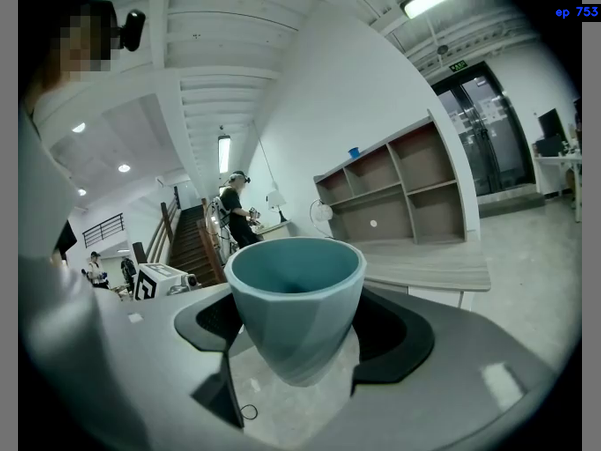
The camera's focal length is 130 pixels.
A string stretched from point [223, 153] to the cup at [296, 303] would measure 103 inches.
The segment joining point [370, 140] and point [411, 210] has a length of 20 inches.
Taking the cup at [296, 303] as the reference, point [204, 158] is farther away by 87 inches.
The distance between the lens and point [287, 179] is 65 inches.
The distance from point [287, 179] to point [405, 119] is 54 inches.
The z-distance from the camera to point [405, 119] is 20 inches.
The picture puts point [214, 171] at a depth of 111 inches.
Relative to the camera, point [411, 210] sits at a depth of 22 inches.
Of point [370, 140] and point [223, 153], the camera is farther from point [223, 153].
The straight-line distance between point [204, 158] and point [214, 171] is 23 inches.
